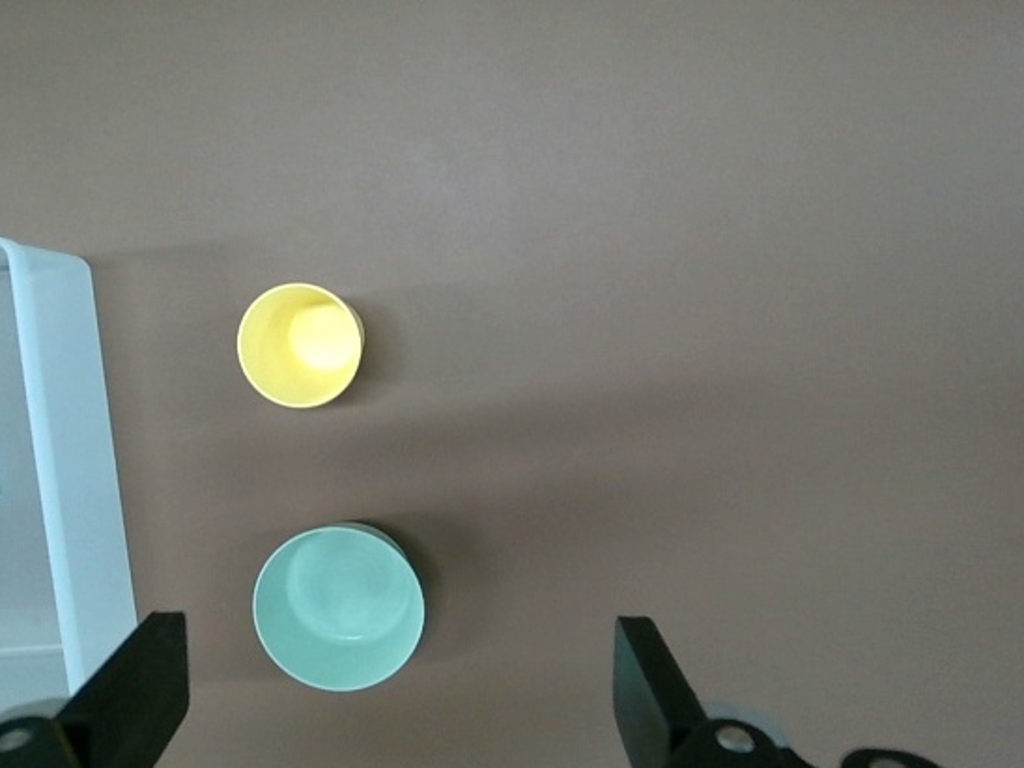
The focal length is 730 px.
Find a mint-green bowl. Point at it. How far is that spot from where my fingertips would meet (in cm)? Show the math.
Where the fingertips would meet: pixel (405, 627), depth ~ 16.4 cm
Mint-green bowl: pixel (339, 608), depth ~ 54.9 cm
Ahead = object depth - fingertip depth = 54.9 - 16.4 = 38.5 cm
Right of the fingertips ~ -7.4 cm
Down from the fingertips ~ 13.1 cm
Straight-line distance = sqrt(ahead**2 + right**2 + down**2) = sqrt(38.5**2 + (-7.4)**2 + 13.1**2) = 41.3 cm
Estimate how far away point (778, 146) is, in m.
0.503
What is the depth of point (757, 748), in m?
0.101
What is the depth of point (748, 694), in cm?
54.6
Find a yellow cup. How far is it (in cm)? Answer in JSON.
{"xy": [298, 346], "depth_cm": 52.3}
